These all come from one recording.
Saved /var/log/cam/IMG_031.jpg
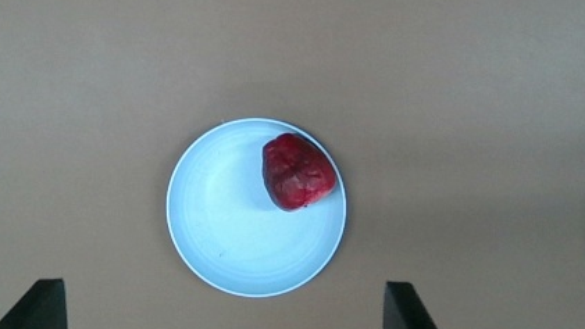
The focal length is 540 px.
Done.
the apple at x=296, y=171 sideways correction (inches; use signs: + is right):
1.9
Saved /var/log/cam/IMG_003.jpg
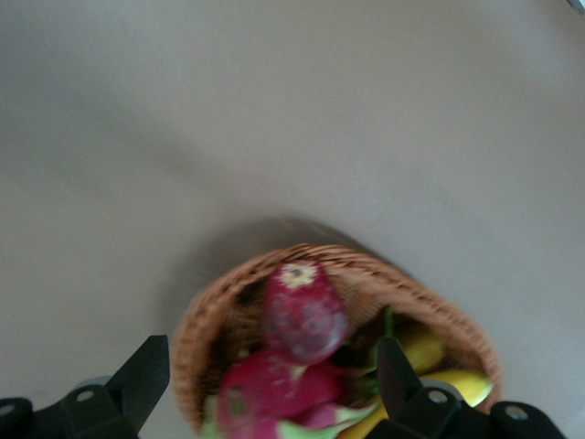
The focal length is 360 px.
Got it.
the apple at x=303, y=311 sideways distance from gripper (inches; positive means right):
0.7
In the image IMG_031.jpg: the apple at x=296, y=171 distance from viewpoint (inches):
21.4
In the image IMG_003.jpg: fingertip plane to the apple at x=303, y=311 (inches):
4.0
